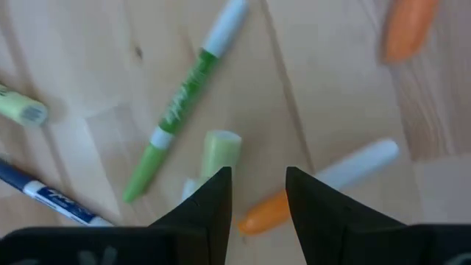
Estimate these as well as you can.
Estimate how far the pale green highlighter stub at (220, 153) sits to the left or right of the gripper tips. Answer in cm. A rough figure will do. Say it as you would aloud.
two centimetres to the left
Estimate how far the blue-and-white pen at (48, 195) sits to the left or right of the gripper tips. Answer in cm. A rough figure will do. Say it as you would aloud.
fifteen centimetres to the left
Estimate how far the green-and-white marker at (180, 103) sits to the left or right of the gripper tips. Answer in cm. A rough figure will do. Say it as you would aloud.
four centimetres to the left
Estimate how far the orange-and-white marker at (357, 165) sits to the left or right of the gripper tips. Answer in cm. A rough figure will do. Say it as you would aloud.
five centimetres to the right
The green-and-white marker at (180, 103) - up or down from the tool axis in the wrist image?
up
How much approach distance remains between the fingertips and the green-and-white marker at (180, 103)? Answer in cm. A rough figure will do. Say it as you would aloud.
three centimetres
